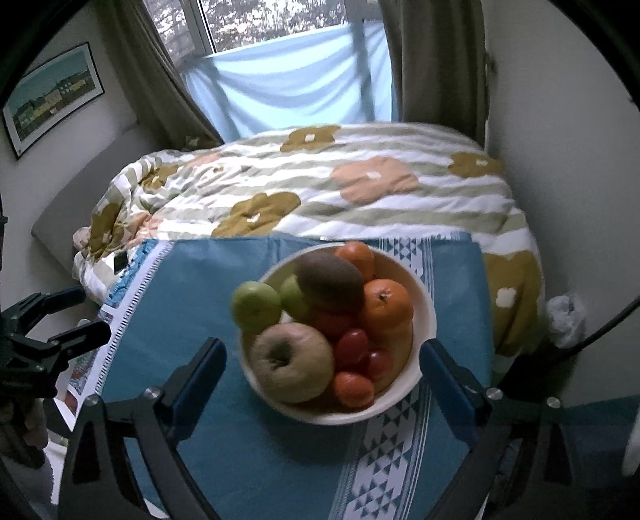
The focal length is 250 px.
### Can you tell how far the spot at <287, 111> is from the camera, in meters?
About 1.277 meters.

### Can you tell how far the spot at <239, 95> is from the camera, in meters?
About 1.207 meters.

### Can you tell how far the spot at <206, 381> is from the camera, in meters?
About 0.086 meters.

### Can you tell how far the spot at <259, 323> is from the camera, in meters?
About 0.217 meters.

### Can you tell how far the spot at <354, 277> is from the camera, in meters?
About 0.210 meters.

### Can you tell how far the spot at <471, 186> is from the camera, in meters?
About 0.616 meters.

